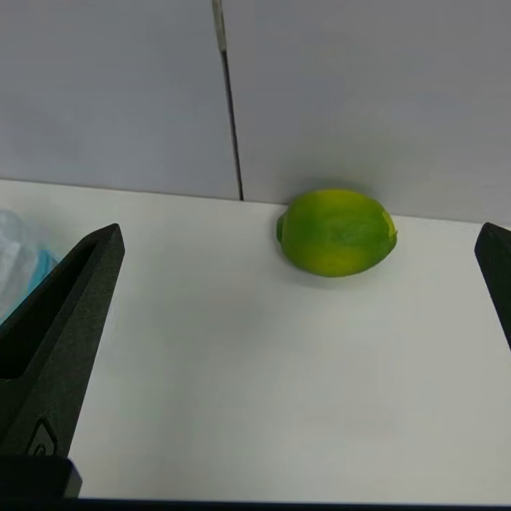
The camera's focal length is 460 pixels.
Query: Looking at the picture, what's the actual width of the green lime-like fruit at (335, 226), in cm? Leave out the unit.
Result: 8.6
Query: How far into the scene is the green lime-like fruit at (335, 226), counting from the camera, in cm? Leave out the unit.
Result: 31.7
